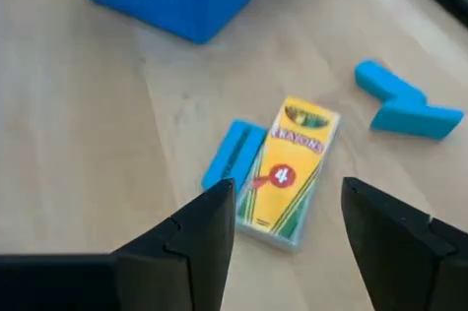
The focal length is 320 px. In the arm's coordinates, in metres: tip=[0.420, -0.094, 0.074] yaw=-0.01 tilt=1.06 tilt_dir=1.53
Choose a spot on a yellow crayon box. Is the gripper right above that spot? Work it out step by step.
Yellow crayon box: pixel (277, 192)
Going straight down, the gripper lands at: (270, 258)
Gap right in the image ~ 0.003 m
Gap up in the image ~ 0.030 m
Image right, in the arm's axes = (cos(yaw), sin(yaw)) = (cos(-0.01), sin(-0.01)) = (1.000, -0.010)
Image up, in the arm's axes = (-sin(yaw), cos(yaw)) = (0.010, 1.000)
Move = gap right * image right + gap up * image up = 0.003 * (1.000, -0.010) + 0.030 * (0.010, 1.000) = (0.003, 0.030) m
Target = tip + move = (0.420, -0.094) + (0.003, 0.030) = (0.423, -0.064) m
Length of the move = sqrt(0.003**2 + 0.030**2) = 0.030 m
Lined up (within 0.02 m)? 0.030 >= 0.02, so no
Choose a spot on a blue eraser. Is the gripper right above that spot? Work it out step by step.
Blue eraser: pixel (243, 139)
Going straight down, the gripper lands at: (270, 258)
Gap right in the image ~ -0.017 m
Gap up in the image ~ 0.067 m
Image right, in the arm's axes = (cos(yaw), sin(yaw)) = (cos(-0.01), sin(-0.01)) = (1.000, -0.010)
Image up, in the arm's axes = (-sin(yaw), cos(yaw)) = (0.010, 1.000)
Move = gap right * image right + gap up * image up = -0.017 * (1.000, -0.010) + 0.067 * (0.010, 1.000) = (-0.016, 0.067) m
Target = tip + move = (0.420, -0.094) + (-0.016, 0.067) = (0.404, -0.027) m
Length of the move = sqrt((-0.016)**2 + 0.067**2) = 0.069 m
Lined up (within 0.02 m)? 0.069 >= 0.02, so no
